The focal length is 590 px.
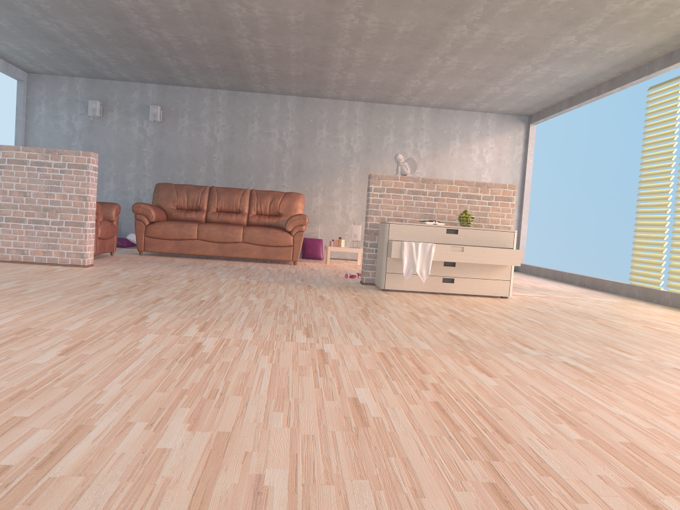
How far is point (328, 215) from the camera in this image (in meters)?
9.19

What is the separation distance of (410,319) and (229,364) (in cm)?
168

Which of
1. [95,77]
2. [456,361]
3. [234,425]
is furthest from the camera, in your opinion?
[95,77]

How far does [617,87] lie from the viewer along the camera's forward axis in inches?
265

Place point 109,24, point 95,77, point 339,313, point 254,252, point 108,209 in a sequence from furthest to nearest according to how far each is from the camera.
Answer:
point 95,77, point 254,252, point 108,209, point 109,24, point 339,313

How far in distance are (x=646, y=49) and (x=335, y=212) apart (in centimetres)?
480

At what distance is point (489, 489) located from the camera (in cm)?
130

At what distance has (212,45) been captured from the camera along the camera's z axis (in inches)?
262

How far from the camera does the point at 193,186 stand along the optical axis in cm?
813

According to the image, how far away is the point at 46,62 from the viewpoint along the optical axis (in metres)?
8.02

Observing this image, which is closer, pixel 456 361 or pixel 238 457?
pixel 238 457

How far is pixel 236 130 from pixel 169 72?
1338 mm

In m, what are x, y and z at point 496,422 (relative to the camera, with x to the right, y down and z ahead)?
(0.47, 0.50, 1.77)

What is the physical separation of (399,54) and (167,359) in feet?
16.9

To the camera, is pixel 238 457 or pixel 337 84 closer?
pixel 238 457

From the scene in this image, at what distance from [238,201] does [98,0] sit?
316cm

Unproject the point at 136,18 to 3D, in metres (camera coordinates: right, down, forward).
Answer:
(-2.04, -2.37, 5.91)

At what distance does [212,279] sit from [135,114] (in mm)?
4819

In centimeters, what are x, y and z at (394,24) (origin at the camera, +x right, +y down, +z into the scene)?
(52, -217, 554)

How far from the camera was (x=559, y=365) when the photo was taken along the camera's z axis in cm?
262

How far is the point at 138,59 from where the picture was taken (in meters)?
7.50

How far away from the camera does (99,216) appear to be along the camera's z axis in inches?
249

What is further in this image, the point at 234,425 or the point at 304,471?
the point at 234,425
